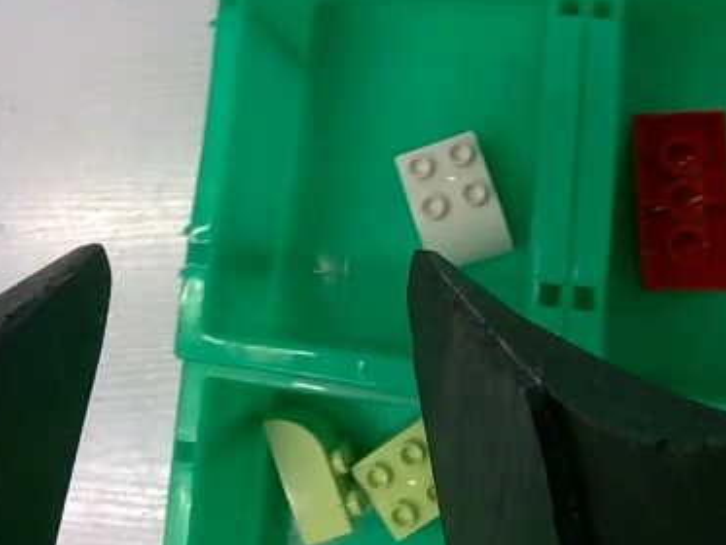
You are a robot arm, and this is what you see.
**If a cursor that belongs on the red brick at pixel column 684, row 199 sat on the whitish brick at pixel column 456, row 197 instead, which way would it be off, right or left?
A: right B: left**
B

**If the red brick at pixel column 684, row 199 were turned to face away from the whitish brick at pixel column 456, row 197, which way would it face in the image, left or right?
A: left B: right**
B

